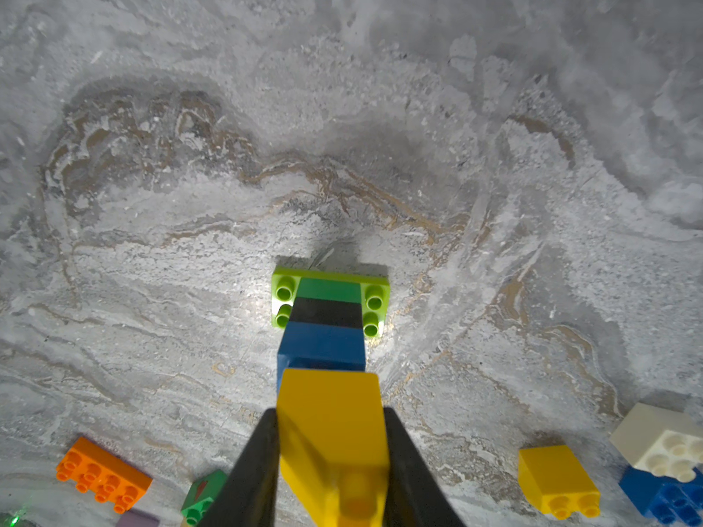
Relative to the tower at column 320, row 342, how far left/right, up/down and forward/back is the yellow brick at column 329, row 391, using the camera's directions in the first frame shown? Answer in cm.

0.4 centimeters right, 0.7 centimeters down and 2.4 centimeters back

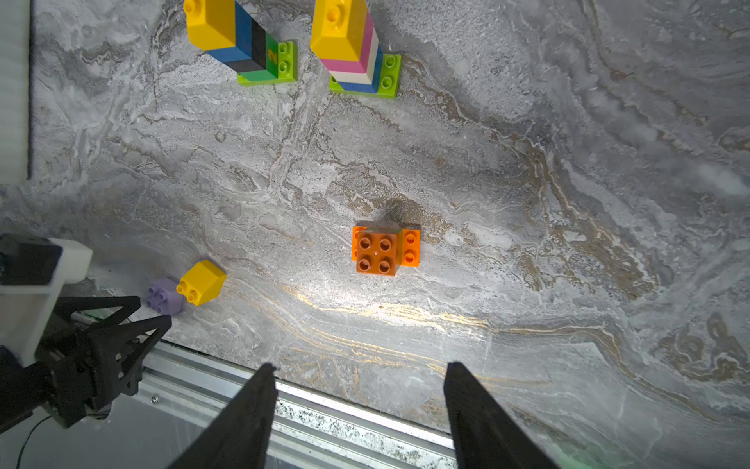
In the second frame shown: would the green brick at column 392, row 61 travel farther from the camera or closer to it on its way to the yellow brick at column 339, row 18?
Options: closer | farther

closer

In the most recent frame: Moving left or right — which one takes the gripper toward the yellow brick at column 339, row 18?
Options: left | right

left

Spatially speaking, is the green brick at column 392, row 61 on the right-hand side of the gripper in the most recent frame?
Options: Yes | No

Yes

